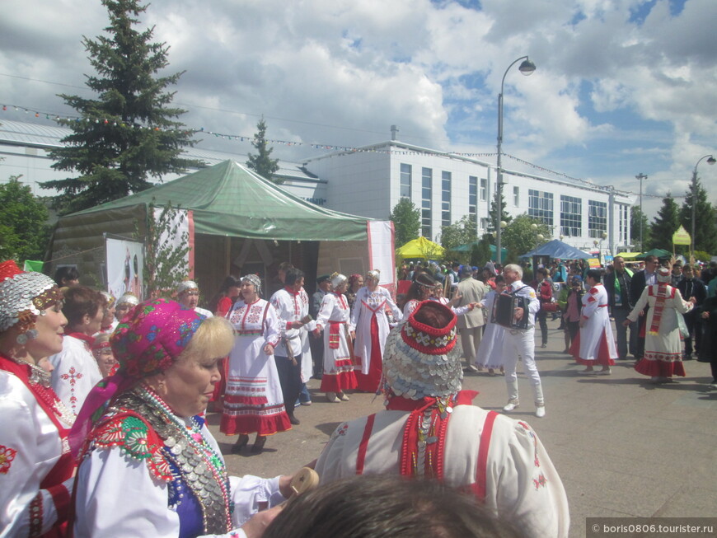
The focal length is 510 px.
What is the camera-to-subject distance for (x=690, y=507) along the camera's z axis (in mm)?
3955

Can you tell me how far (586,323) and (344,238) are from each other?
16.2 ft

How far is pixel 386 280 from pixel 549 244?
17557 millimetres

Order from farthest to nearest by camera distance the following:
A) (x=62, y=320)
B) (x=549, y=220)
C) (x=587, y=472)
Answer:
(x=549, y=220)
(x=587, y=472)
(x=62, y=320)

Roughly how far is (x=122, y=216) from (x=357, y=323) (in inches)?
183

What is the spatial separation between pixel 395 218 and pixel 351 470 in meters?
40.5

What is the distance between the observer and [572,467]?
4812 mm

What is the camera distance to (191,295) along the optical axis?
6.66m

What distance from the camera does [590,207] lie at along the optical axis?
67.8 meters

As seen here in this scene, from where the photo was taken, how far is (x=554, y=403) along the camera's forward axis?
23.6ft

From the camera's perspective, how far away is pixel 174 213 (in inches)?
336

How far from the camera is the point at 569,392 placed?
777 centimetres

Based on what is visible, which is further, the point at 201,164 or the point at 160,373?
the point at 201,164

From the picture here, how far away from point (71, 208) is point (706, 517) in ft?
62.4

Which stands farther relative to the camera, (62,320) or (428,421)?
(62,320)

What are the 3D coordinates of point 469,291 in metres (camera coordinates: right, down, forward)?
(2.08, 0.42, 9.67)

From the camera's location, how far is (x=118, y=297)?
760cm

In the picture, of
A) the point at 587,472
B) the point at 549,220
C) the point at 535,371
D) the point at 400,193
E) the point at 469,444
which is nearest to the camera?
the point at 469,444

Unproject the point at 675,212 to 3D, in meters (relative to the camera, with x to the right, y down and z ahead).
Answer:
(29.22, -5.24, 47.47)

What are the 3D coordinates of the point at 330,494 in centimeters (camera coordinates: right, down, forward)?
(-4, 33, 75)

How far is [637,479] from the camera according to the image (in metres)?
4.48

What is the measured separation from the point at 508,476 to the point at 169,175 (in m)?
29.3

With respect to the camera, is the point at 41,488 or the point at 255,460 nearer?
the point at 41,488
